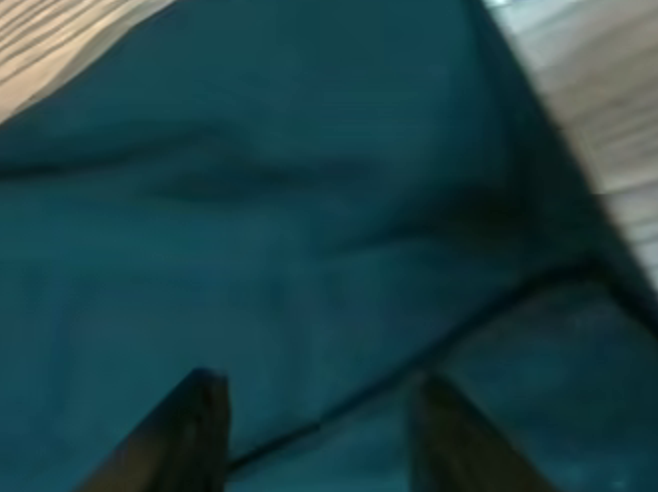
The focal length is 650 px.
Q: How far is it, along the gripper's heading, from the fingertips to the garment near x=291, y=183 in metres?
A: 0.137
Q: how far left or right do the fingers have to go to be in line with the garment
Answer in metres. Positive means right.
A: -0.009
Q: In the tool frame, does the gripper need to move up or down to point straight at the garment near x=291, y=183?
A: down
